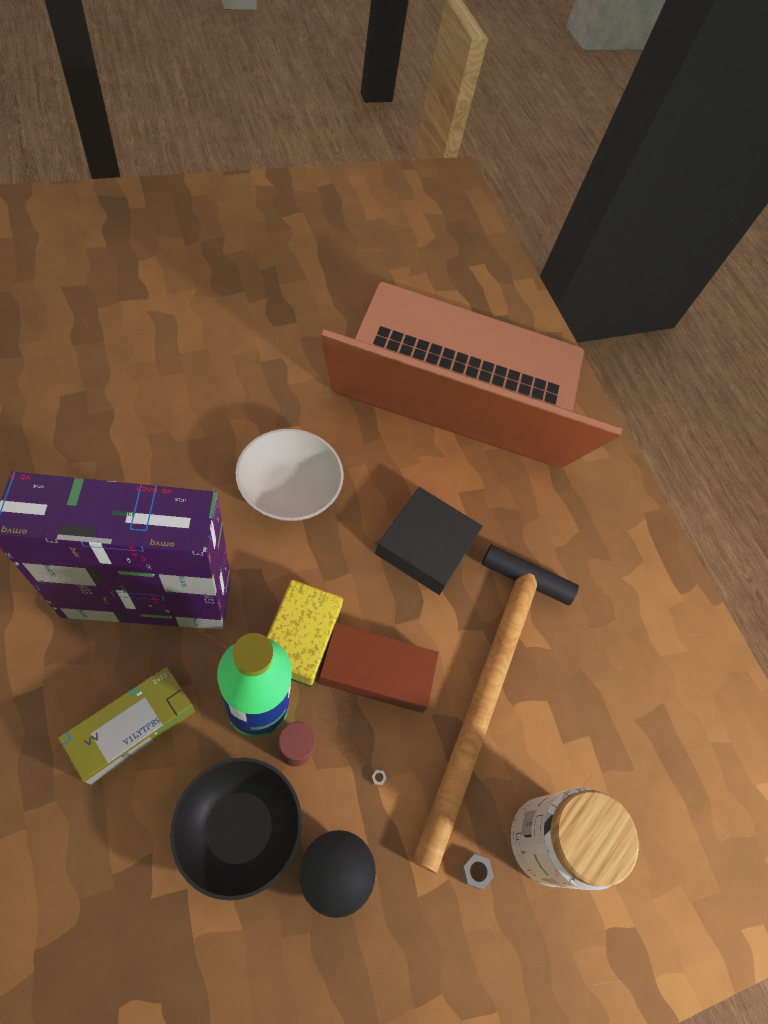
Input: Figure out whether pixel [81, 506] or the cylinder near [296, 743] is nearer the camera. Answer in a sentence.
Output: Looking at the cylinder near [296, 743] and pixel [81, 506], what sits nearer the lens is pixel [81, 506].
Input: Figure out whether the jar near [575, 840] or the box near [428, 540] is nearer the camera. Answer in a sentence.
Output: Looking at the box near [428, 540] and the jar near [575, 840], what sits nearer the lens is the jar.
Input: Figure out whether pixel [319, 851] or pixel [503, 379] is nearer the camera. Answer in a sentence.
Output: Looking at pixel [503, 379] and pixel [319, 851], what sits nearer the lens is pixel [319, 851].
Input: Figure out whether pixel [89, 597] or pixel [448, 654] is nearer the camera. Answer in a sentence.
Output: Looking at pixel [448, 654] and pixel [89, 597], what sits nearer the lens is pixel [89, 597].
